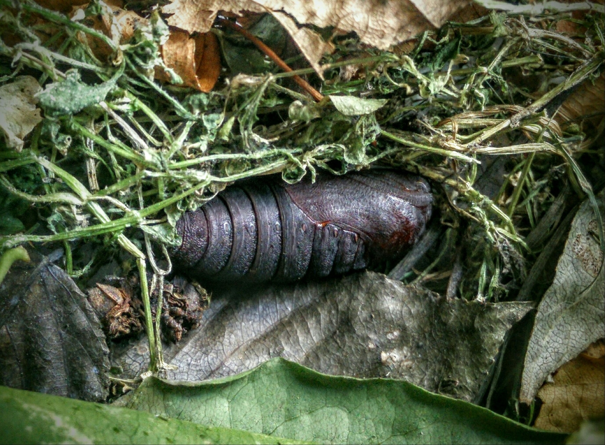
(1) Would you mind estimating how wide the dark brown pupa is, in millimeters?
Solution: 19 mm.
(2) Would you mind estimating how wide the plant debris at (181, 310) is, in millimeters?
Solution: 10 mm.
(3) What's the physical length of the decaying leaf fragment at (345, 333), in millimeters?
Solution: 84 mm.
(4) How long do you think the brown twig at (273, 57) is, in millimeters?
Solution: 24 mm.
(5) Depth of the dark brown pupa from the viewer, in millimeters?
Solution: 168 mm.
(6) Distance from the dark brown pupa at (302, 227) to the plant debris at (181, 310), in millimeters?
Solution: 29 mm.
